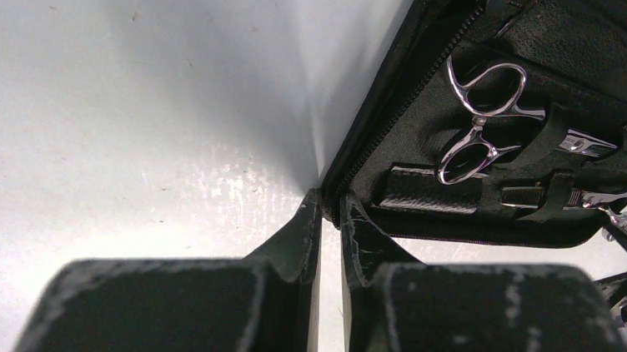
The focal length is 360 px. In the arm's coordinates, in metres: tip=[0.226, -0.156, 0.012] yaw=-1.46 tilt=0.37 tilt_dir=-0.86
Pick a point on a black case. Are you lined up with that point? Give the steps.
Black case: pixel (577, 15)
Spot straight below the gripper: (330, 190)
Error right in the picture ≈ 0.087 m
Error up in the picture ≈ 0.069 m
Picture right, in the arm's axes = (cos(yaw), sin(yaw)) = (cos(-1.46), sin(-1.46)) = (0.111, -0.994)
Picture up, in the arm's axes = (-sin(yaw), cos(yaw)) = (0.994, 0.111)
Move = error right × picture right + error up × picture up = 0.087 × (0.111, -0.994) + 0.069 × (0.994, 0.111) = (0.078, -0.079) m
Goal = tip + move = (0.226, -0.156) + (0.078, -0.079) = (0.304, -0.235) m
Length of the move = √(0.078² + (-0.079)²) = 0.111 m
Lined up (within 0.02 m)? 0.111 ≥ 0.02, so no
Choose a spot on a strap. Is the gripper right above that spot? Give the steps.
Strap: pixel (559, 189)
Spot straight below the gripper: (330, 190)
Error right in the picture ≈ 0.123 m
Error up in the picture ≈ -0.025 m
Picture right, in the arm's axes = (cos(yaw), sin(yaw)) = (cos(-1.46), sin(-1.46)) = (0.111, -0.994)
Picture up, in the arm's axes = (-sin(yaw), cos(yaw)) = (0.994, 0.111)
Move = error right × picture right + error up × picture up = 0.123 × (0.111, -0.994) + (-0.025) × (0.994, 0.111) = (-0.011, -0.125) m
Goal = tip + move = (0.226, -0.156) + (-0.011, -0.125) = (0.215, -0.281) m
Length of the move = √((-0.011)² + (-0.125)²) = 0.125 m
Lined up (within 0.02 m)? 0.125 ≥ 0.02, so no
